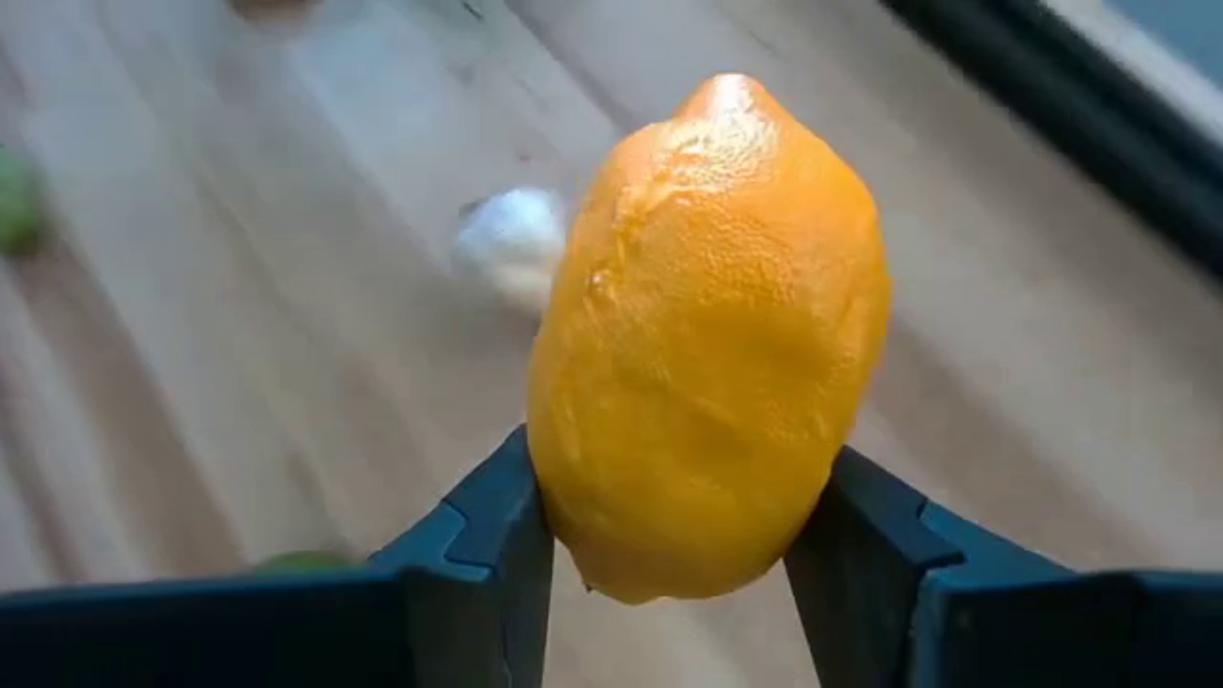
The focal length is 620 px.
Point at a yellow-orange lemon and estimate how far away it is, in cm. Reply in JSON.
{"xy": [708, 333], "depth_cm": 7.3}
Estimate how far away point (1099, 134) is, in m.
0.180
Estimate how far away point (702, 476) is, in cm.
7.6
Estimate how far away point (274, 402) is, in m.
0.254
